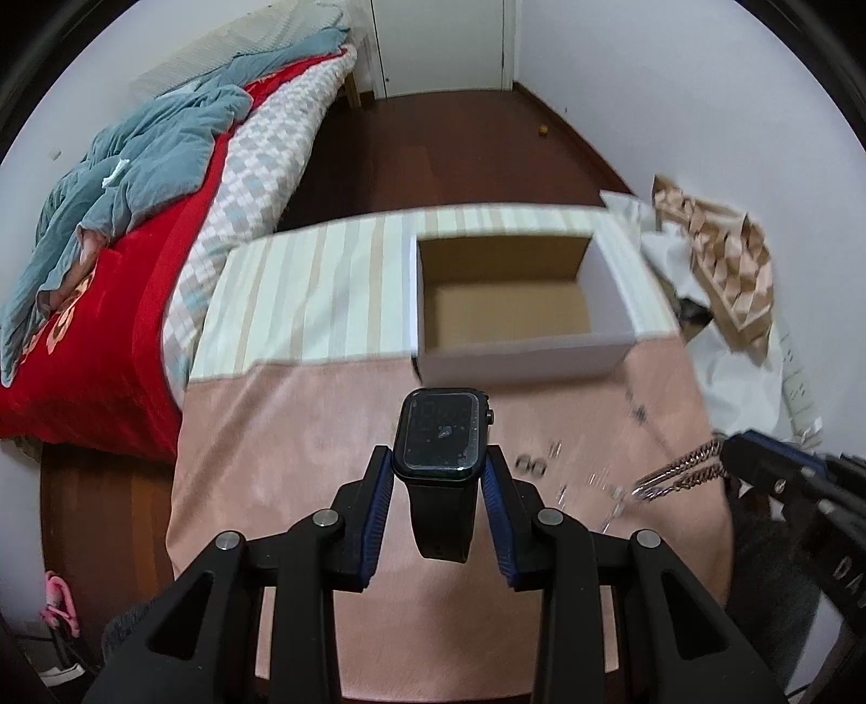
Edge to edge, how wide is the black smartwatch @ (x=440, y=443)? It measures about 30 mm.
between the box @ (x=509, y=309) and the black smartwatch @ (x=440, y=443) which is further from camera The box, it's more distant.
